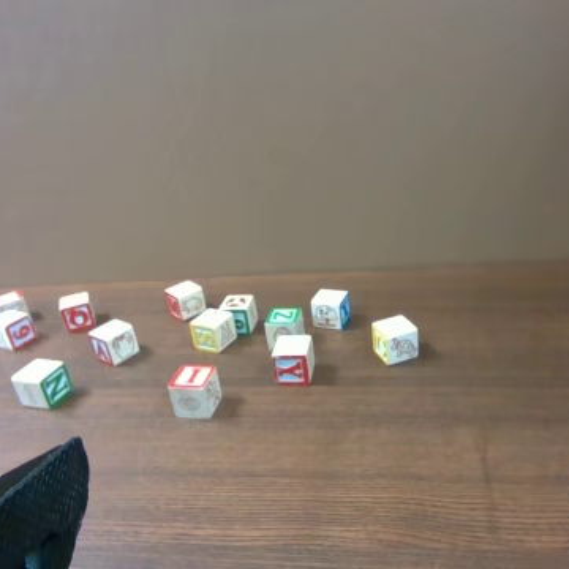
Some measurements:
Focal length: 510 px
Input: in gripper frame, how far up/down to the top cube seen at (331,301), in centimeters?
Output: 15.3 centimetres down
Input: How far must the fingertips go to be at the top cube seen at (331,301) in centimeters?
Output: 40.7 centimetres
